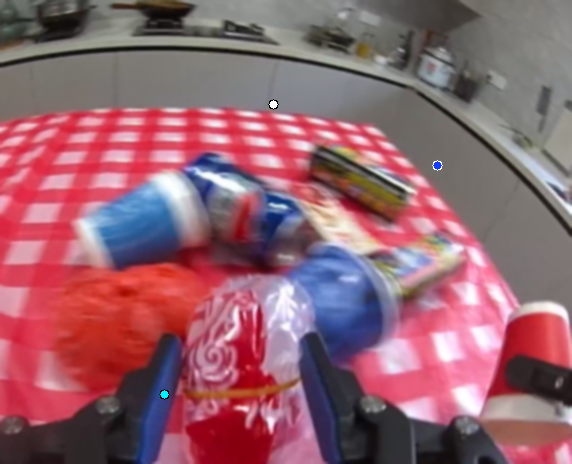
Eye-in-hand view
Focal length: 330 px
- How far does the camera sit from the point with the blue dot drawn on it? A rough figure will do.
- 65in
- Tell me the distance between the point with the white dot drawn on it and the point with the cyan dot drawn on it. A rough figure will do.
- 66in
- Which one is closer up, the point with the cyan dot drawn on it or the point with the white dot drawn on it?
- The point with the cyan dot drawn on it
